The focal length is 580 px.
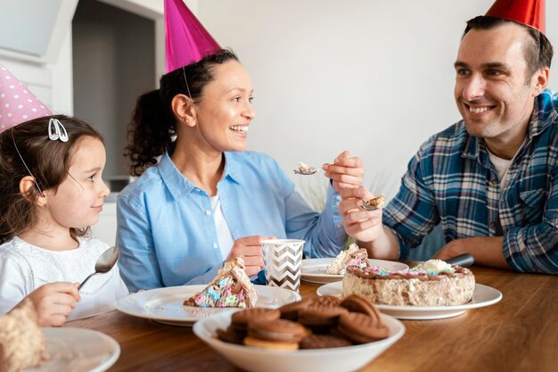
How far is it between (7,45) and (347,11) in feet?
6.63

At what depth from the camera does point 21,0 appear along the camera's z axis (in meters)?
2.75

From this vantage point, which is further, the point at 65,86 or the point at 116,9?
the point at 116,9

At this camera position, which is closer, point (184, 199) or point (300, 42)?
point (184, 199)

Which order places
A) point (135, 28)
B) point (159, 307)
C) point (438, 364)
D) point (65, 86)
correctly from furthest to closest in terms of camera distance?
point (135, 28) > point (65, 86) > point (159, 307) > point (438, 364)

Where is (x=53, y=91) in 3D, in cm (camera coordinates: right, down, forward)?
(-120, -50, 307)

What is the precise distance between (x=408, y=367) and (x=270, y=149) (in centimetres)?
335

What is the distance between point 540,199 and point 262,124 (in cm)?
253

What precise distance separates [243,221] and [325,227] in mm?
258

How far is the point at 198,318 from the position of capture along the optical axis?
33.7 inches

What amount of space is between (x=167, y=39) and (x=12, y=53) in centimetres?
140

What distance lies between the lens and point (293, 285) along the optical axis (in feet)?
3.73

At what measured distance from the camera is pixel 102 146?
1.44 metres

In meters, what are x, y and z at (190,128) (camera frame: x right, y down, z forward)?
(-0.28, -0.18, 1.83)

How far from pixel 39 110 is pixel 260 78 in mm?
2666

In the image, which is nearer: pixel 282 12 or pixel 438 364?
pixel 438 364

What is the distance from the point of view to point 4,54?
275cm

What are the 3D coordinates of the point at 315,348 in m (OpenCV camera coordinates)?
(0.04, 0.17, 0.60)

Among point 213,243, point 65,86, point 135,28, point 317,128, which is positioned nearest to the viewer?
point 213,243

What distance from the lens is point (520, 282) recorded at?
1328 mm

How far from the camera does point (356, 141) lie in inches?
144

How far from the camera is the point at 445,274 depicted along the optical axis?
996 millimetres

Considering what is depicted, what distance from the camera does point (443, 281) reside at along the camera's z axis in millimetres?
954
